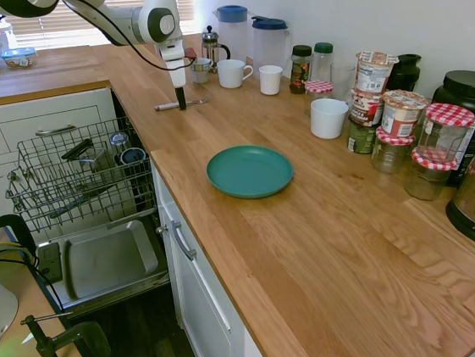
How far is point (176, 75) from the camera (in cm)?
92.4
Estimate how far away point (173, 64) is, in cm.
91.3
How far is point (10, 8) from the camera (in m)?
0.466
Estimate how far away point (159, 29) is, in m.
0.828
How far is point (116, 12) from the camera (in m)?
0.840
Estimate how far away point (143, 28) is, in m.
0.816
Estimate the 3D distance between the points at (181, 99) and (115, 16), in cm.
29.2
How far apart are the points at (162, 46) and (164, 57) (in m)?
0.046
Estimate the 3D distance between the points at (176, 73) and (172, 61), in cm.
3.4
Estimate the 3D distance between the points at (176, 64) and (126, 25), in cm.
16.0
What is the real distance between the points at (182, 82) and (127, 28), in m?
0.198
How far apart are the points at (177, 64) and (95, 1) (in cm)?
29.7
